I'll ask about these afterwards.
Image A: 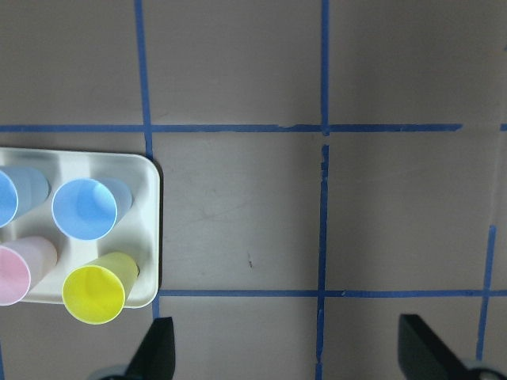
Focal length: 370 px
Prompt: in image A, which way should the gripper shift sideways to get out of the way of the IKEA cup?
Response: right

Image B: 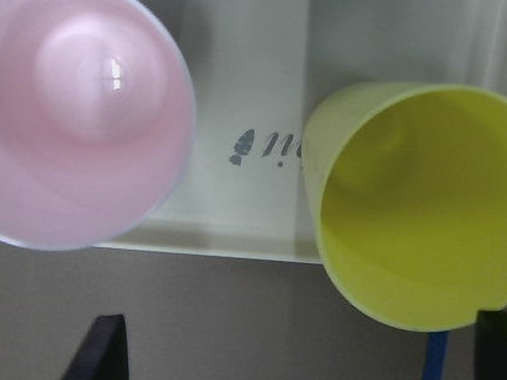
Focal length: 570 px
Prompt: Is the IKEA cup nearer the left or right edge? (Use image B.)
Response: right

